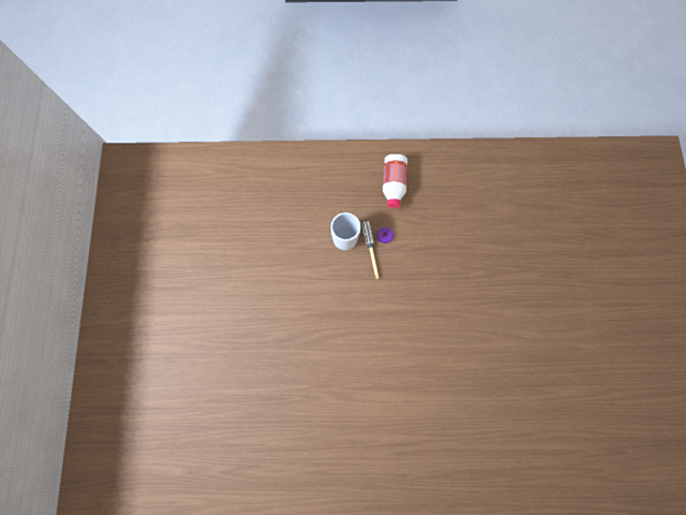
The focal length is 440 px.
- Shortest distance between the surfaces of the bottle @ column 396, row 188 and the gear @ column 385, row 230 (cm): 4.9
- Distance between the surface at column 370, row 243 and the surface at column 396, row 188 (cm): 14.2
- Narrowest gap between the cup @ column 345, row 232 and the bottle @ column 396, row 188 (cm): 9.5
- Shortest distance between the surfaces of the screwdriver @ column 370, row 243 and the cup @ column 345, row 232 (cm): 1.7
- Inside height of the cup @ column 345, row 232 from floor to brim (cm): 8.8
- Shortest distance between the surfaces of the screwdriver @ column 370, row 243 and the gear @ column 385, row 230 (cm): 1.0
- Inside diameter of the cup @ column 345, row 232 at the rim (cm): 5.9
